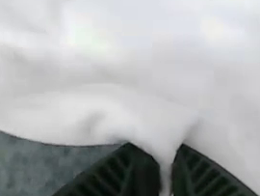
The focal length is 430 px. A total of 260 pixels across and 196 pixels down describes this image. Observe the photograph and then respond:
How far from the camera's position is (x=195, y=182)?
0.111m

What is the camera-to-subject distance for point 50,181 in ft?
0.552

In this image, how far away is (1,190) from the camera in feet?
0.552

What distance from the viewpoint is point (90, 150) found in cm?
16.6

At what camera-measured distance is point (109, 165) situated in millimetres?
116

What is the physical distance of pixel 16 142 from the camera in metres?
0.164

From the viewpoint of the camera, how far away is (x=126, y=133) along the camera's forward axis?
0.429 ft

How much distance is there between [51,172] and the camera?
6.59 inches
